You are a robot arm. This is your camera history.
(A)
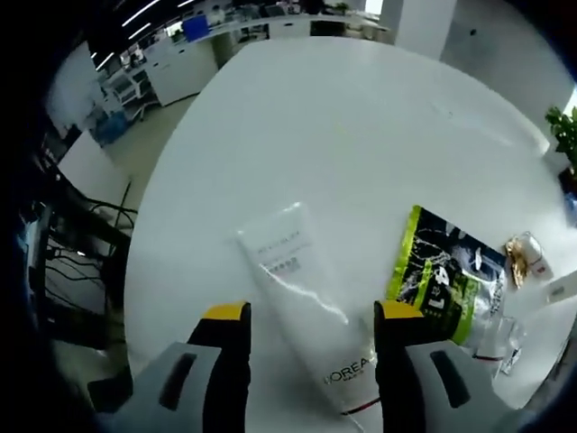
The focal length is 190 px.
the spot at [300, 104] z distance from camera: 8.8 inches.
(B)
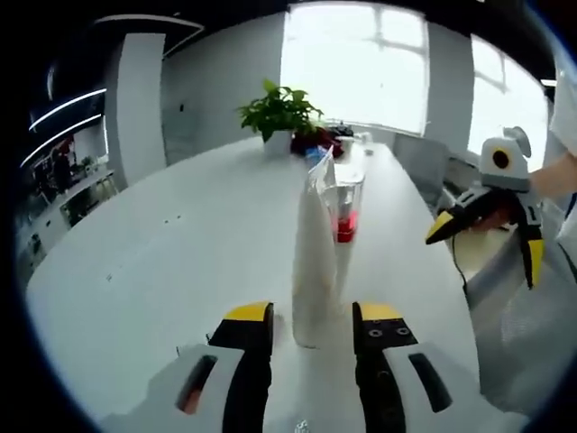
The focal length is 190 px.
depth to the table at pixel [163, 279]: 8.9 inches.
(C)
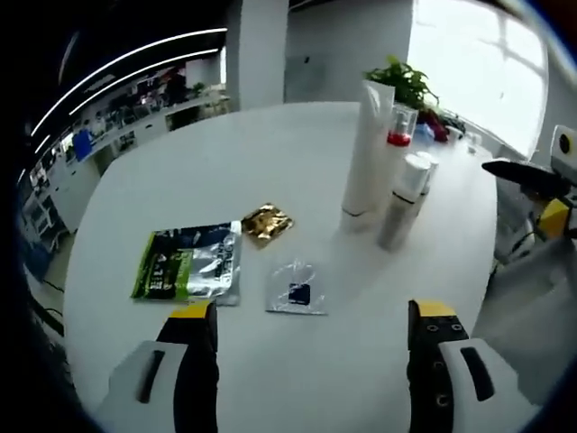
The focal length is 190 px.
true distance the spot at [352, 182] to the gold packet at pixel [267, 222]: 5.0 inches.
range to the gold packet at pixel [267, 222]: 10.3 inches.
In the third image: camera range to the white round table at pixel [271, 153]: 16.8 inches.
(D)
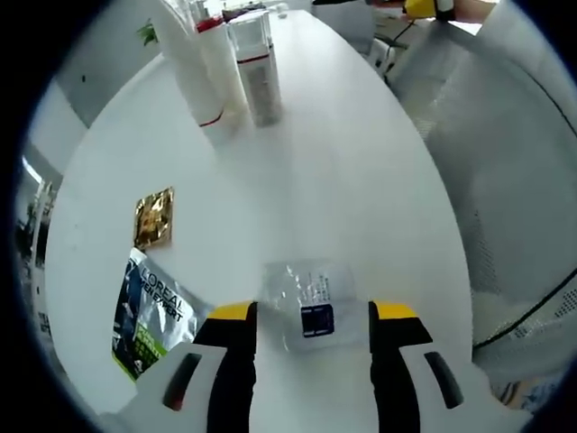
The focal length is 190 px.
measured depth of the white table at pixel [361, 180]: 6.2 inches.
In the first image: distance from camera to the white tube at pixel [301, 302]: 5.1 inches.
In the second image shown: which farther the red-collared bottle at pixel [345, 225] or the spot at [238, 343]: The red-collared bottle at pixel [345, 225].
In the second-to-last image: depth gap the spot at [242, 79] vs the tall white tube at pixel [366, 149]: 66.8 inches.
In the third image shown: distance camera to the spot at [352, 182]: 8.1 inches.
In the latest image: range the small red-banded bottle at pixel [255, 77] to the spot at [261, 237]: 5.3 inches.
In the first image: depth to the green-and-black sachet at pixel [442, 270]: 5.1 inches.
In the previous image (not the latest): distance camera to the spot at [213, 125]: 26.3 inches.
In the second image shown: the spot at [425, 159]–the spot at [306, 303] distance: 59.8 inches.
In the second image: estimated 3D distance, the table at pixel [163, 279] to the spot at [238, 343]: 10.2 inches.
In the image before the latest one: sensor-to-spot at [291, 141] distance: 19.6 inches.
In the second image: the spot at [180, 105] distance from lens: 79.4 inches.
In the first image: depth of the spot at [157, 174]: 7.3 inches.
